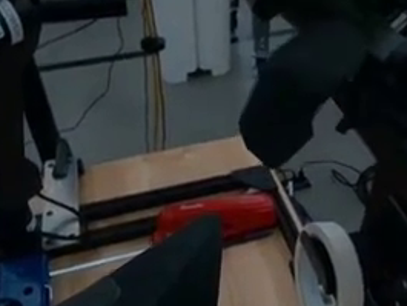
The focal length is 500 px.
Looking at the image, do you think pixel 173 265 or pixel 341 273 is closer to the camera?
pixel 173 265

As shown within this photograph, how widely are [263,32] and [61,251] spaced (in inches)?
74.69

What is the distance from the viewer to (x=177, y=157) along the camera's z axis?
877 millimetres

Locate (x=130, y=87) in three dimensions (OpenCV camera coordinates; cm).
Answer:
(-35.2, -32.5, 251.4)

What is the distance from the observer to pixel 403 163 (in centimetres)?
23.3

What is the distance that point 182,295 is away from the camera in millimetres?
78

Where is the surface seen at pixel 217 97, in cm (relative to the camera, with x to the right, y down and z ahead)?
(7.4, -26.8, 242.0)

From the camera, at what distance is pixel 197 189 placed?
789 mm

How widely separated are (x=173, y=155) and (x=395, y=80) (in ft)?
2.251

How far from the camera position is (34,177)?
2.094 feet

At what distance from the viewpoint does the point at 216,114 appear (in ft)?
7.568

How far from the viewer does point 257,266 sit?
2.244ft

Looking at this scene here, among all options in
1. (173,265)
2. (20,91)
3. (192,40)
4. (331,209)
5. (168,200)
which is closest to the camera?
(173,265)

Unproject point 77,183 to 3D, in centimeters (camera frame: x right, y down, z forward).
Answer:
(-19.5, 4.8, 82.1)

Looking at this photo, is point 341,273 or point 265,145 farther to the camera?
point 341,273

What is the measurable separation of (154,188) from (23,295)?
9.99 inches

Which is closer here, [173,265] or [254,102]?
[173,265]

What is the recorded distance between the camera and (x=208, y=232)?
0.094m

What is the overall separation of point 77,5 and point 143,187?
367 mm

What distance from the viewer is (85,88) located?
8.300ft

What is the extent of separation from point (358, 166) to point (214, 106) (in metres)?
0.758

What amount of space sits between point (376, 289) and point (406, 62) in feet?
1.107

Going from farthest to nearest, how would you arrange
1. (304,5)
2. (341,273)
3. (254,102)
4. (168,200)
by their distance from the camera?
(168,200)
(341,273)
(304,5)
(254,102)
